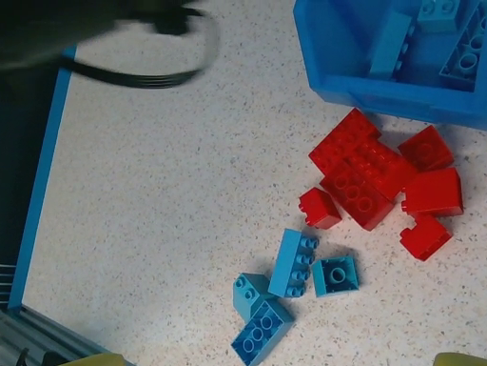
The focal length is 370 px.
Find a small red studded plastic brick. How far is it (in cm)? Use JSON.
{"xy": [424, 150], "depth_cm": 30.4}
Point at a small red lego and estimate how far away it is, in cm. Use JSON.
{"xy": [421, 240], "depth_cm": 28.8}
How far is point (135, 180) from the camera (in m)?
0.550
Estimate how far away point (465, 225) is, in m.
0.300
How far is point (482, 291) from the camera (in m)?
0.287
